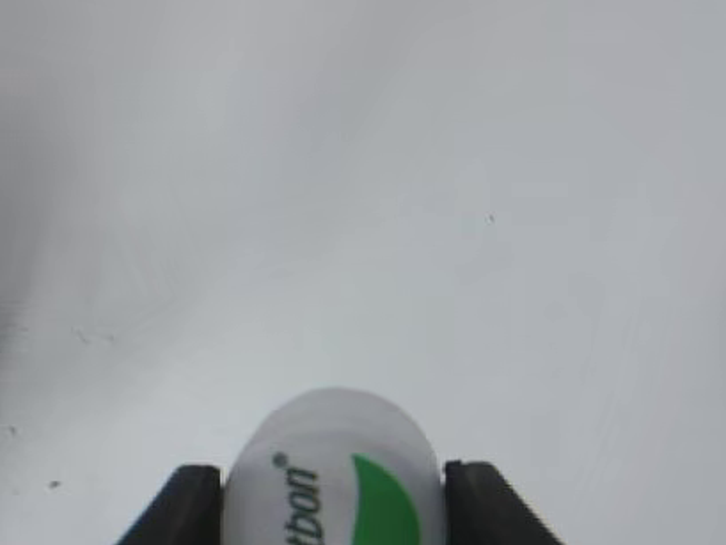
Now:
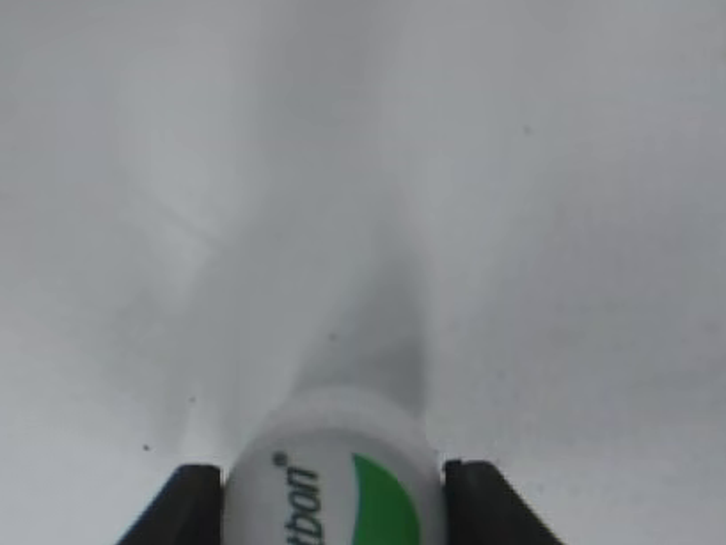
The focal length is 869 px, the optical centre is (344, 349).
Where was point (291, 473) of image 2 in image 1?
moved
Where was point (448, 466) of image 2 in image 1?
on the gripper
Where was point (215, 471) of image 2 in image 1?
on the gripper
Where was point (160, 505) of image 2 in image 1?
on the gripper
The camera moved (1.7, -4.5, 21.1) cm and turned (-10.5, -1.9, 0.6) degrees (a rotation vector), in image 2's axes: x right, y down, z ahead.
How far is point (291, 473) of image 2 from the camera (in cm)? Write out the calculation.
In image 1: it moved, so can't triangulate
Depth by eye ≈ 10.7 cm
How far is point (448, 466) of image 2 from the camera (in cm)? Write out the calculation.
In image 1: it moves with the camera, so can't triangulate
Depth by eye ≈ 11.7 cm
